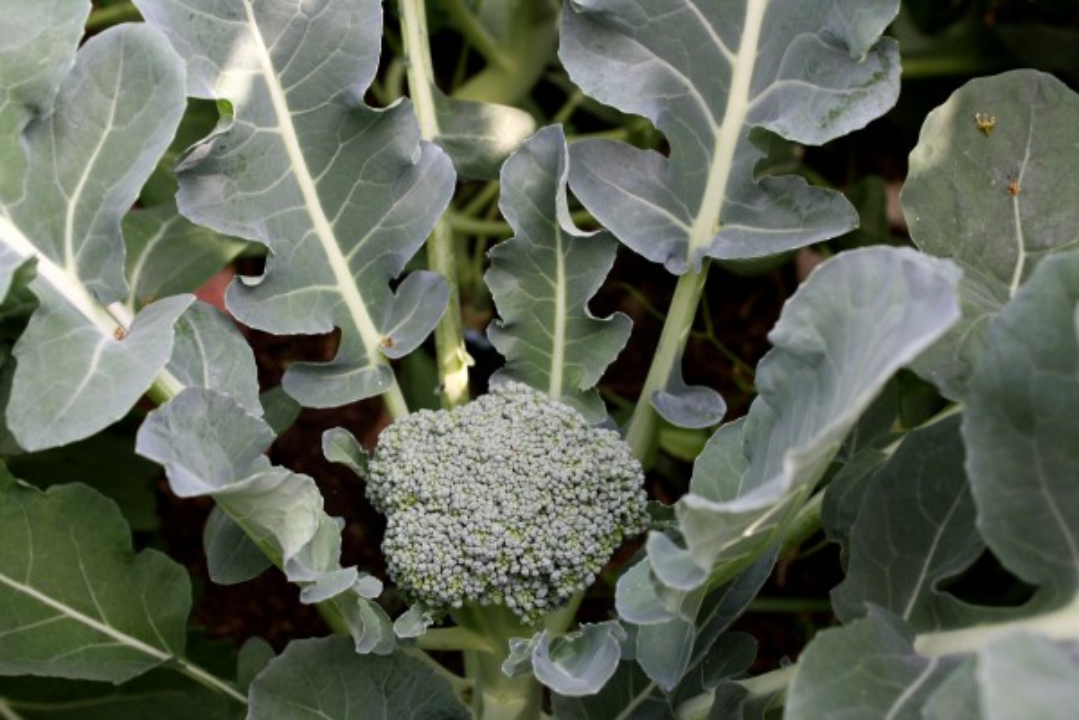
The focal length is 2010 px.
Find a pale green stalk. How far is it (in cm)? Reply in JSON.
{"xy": [666, 359], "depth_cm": 89.2}
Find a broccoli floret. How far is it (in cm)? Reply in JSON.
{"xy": [504, 501], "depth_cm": 83.5}
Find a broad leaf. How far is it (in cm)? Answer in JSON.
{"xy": [804, 404], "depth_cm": 73.2}
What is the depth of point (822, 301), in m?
0.714
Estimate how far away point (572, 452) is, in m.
0.843
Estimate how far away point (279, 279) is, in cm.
86.7
